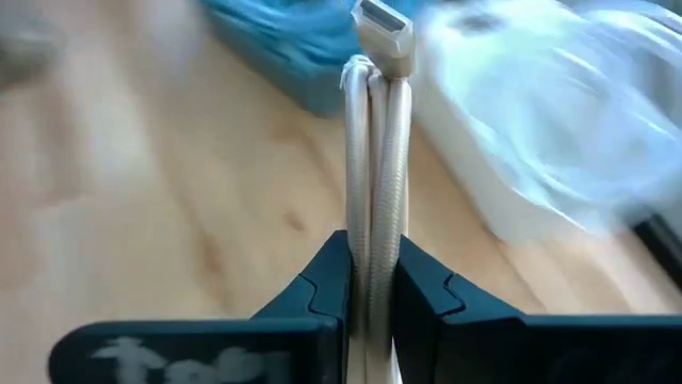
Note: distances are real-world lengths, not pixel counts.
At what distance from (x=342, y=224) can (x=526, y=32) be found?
228 millimetres

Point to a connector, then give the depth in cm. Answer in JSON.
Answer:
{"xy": [383, 27], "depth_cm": 9.4}

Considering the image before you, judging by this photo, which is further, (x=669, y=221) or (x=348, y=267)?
(x=669, y=221)

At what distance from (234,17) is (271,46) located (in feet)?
0.14

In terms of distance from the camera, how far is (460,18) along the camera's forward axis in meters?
0.29

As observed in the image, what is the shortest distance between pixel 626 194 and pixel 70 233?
40.3 cm

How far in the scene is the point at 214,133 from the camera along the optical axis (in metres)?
0.30

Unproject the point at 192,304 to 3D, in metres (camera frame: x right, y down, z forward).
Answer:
(-0.102, 0.079, 0.243)

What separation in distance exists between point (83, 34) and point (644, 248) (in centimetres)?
55.3

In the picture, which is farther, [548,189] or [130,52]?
[130,52]

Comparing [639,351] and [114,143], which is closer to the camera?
[639,351]

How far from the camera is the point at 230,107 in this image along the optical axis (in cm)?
31.3

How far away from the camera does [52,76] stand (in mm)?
297

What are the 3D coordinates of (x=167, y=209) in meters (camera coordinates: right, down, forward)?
(-0.131, 0.014, 0.267)

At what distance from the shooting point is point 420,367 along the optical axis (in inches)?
3.00

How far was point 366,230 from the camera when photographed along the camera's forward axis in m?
0.09

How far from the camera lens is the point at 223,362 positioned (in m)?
0.04

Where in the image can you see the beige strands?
(375, 214)

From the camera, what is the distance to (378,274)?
86mm
